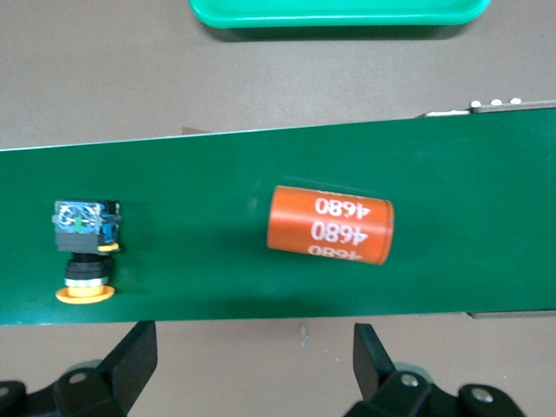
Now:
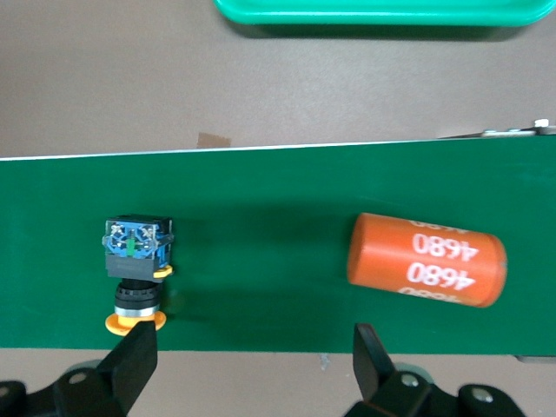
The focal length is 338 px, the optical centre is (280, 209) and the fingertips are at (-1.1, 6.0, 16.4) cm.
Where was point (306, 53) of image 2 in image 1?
[276, 54]
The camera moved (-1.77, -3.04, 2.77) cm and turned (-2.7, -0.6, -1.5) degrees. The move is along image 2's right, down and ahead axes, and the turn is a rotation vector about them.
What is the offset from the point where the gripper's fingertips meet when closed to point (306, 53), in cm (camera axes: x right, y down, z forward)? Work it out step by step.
Same point in image 1: (276, 54)
Lens distortion: small
With the camera's turn undone = (276, 54) rotated by (2.7, 0.6, 1.5) degrees = (284, 34)
Parallax in x = 284 − 306 = -22 px
Pixels from centre = 284 − 280 = 4 px
Depth = (focal length × move right − pixels from centre × move ahead) / parallax = (338 × (-1.77) − 4 × 2.77) / (-22) = (-598.26 − 11.08) / (-22) = -609.34 / (-22) = 27.7 cm
Right of the camera ≈ 2.2 cm
Down from the camera ≈ -13.0 cm
From the fingertips = (right, down, depth) − fingertips = (2.2, -13.0, 27.7) − (-1.1, 6.0, 16.4) = (3.3, -19.0, 11.3) cm
Would closing now pinch that exact spot? no
